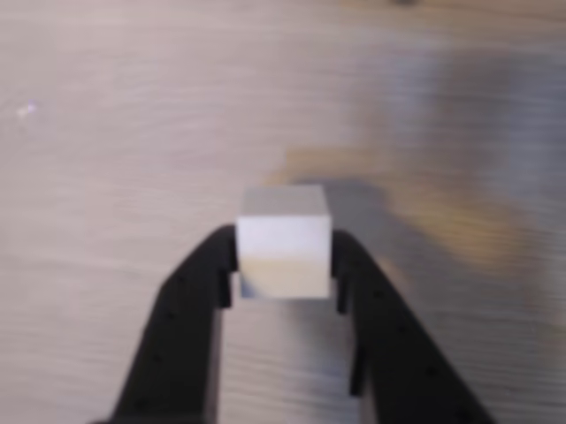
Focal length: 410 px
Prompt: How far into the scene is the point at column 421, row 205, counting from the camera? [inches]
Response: 6.0 in

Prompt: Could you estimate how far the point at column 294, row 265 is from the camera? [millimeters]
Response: 113 mm

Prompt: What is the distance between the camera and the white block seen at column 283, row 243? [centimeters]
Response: 11.1 cm

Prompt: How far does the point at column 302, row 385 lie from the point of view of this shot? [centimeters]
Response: 17.3 cm

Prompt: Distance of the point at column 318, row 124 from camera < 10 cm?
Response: nope

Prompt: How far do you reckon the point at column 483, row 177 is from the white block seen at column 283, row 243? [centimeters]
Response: 9.2 cm

